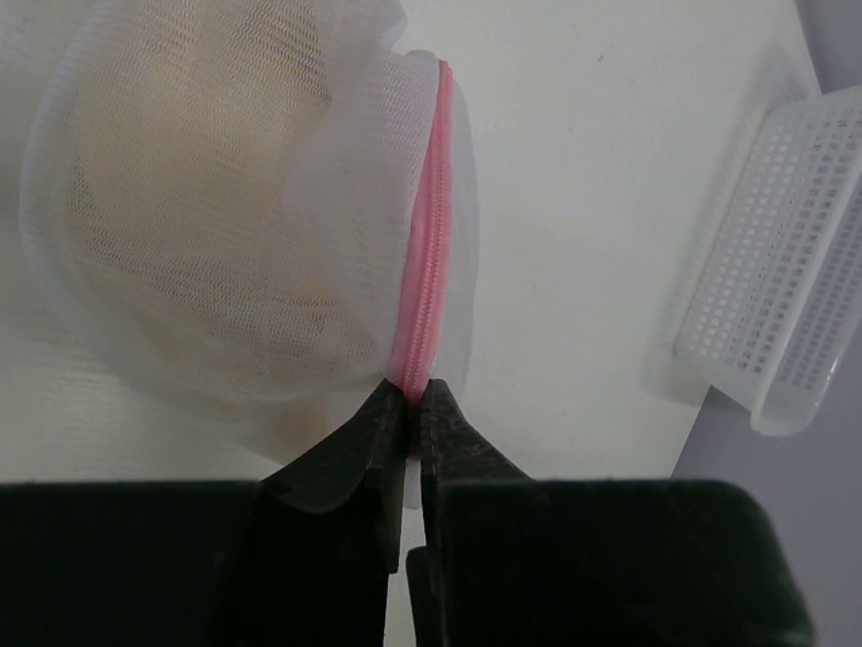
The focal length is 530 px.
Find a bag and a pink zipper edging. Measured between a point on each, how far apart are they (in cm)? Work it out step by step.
Bag: pixel (249, 202), depth ≈ 22.0 cm
Pink zipper edging: pixel (426, 268), depth ≈ 12.5 cm
Difference across the image ≈ 8.5 cm
Depth difference = 22.0 - 12.5 = 9.5 cm
Distance = sqrt(difference across the image^2 + depth difference^2) = sqrt(8.5^2 + 9.5^2) = 12.7 cm
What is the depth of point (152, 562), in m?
0.031
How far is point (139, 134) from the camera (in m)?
0.190
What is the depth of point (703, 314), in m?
0.536
